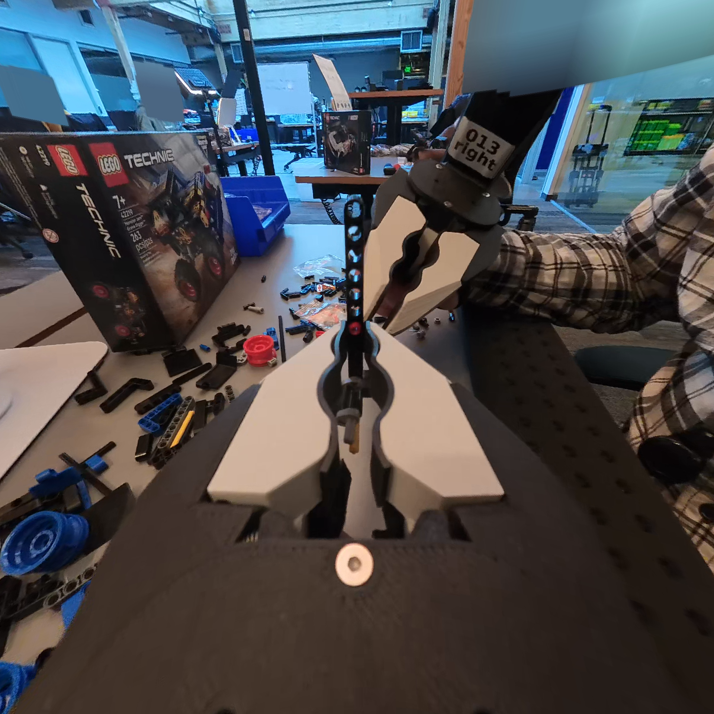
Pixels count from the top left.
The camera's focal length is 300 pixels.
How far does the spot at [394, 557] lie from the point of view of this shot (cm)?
5.0 cm

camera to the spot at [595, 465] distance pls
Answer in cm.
19.7 cm

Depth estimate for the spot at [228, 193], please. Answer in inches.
24.5 in

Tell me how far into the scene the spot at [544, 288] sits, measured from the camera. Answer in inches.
12.4 in

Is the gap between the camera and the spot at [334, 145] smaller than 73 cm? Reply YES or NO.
NO

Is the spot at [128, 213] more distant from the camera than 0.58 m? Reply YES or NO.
NO

